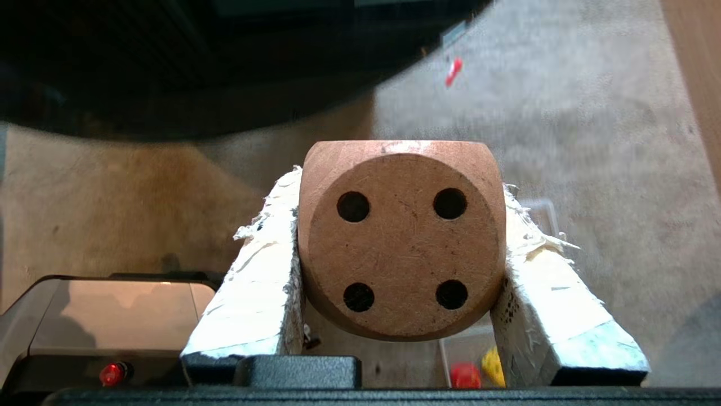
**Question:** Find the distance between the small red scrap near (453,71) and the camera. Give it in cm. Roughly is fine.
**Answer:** 80 centimeters

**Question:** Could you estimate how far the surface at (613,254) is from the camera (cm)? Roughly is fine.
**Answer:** 74 centimeters

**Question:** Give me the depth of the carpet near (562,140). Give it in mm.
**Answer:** 778 millimeters

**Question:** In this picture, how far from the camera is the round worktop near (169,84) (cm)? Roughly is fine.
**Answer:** 34 centimeters

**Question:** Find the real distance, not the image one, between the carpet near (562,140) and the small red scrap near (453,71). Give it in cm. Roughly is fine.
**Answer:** 28 centimeters

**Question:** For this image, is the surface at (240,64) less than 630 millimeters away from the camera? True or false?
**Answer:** true

